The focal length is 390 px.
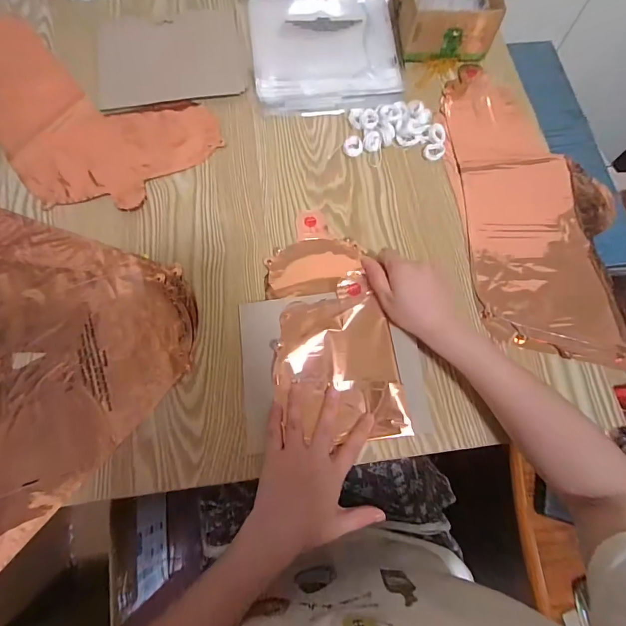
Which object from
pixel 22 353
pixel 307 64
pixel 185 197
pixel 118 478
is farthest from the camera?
pixel 307 64

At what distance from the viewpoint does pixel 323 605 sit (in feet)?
1.19

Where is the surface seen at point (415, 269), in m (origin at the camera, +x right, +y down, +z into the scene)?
(0.104, -0.044, 0.398)

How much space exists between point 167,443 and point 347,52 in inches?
23.18

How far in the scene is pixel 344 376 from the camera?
0.42 meters

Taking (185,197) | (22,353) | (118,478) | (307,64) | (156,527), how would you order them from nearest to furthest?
(118,478), (22,353), (185,197), (307,64), (156,527)

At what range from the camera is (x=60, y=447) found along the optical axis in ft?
1.29

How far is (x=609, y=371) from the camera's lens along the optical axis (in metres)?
0.44

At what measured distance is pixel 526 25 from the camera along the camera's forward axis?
0.93 meters

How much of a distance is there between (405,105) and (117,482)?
22.79 inches

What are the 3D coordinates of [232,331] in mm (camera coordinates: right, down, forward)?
(-91, 21, 446)

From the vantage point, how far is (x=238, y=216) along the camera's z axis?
19.51 inches

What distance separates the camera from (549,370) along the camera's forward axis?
438 millimetres

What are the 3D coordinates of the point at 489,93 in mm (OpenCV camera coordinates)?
(255, -317, 569)

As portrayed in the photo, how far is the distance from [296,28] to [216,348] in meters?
0.50

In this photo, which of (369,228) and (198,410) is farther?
(369,228)

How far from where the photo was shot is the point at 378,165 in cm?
52.7

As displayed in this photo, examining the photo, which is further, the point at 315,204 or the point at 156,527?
the point at 156,527

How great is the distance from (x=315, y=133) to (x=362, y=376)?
0.34m

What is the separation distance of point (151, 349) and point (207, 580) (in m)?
0.23

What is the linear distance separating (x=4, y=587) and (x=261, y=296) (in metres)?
0.98

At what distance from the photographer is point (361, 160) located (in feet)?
1.73

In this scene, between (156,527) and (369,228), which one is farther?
(156,527)
